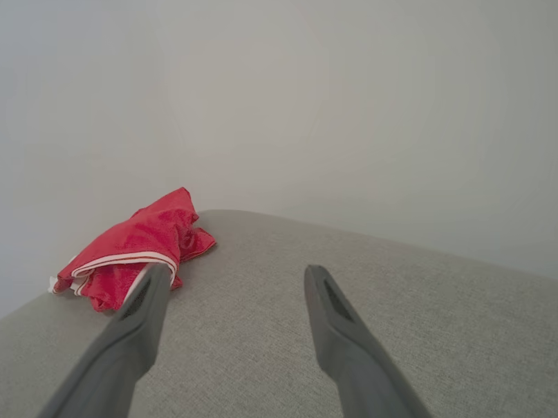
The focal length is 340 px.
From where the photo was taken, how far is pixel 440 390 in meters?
0.216

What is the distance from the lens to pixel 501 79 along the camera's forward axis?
369mm

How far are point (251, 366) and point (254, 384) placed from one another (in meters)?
0.016

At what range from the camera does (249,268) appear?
366 mm

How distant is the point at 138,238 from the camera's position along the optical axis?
13.60 inches

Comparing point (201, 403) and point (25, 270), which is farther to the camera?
point (25, 270)

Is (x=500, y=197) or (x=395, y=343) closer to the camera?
(x=395, y=343)

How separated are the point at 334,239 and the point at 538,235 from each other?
0.230m

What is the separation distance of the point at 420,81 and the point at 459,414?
34.4 centimetres

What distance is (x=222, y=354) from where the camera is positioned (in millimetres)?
262

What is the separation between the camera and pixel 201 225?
488 millimetres

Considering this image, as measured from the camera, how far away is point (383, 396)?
0.070m

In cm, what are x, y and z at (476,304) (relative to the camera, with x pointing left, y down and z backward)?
(-15.3, 7.5, -28.4)

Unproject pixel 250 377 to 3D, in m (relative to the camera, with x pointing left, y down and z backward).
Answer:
(0.020, 0.121, -0.240)

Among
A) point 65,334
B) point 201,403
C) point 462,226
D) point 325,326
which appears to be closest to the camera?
point 325,326

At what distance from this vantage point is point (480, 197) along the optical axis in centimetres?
43.7

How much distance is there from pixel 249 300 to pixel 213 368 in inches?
3.05

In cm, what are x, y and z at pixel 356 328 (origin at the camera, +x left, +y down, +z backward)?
(-1.8, 2.9, -8.5)

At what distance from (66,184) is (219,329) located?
0.748 metres

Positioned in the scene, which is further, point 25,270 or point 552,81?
point 25,270

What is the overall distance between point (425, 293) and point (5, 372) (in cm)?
39.4

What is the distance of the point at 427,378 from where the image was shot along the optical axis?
225 millimetres

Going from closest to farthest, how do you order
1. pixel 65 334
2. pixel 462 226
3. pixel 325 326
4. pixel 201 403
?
pixel 325 326, pixel 201 403, pixel 65 334, pixel 462 226
